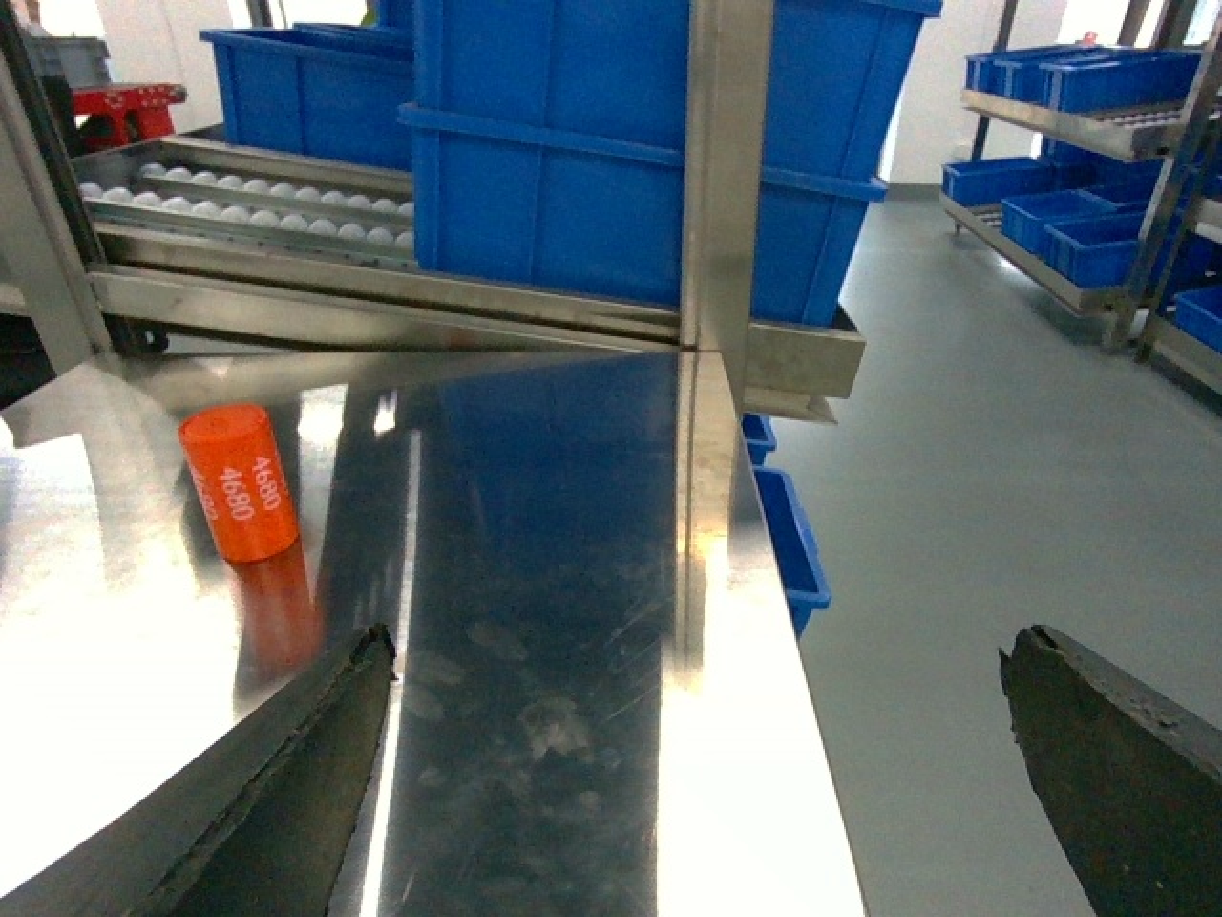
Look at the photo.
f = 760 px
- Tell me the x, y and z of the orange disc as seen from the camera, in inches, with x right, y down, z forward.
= (-8.6, -0.7, 16.3)
